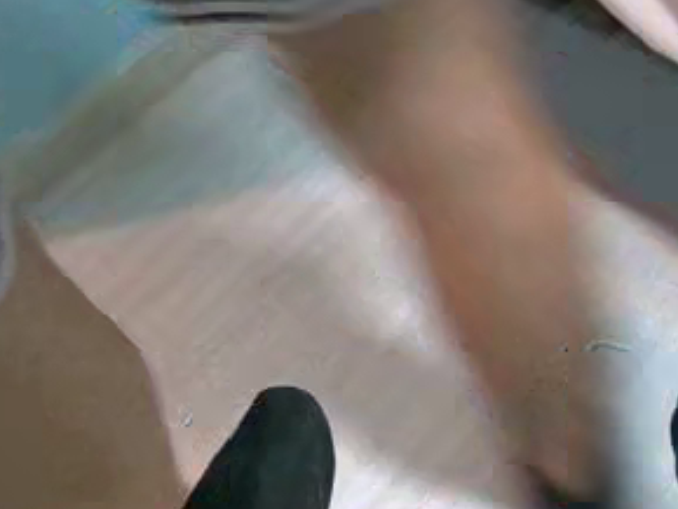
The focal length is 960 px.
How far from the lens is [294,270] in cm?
88.3

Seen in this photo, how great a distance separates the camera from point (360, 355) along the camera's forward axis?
2.672ft

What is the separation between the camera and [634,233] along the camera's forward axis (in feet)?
2.79

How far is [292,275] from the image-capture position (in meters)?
0.88

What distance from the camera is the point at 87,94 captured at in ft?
3.21

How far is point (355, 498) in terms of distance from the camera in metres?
0.73
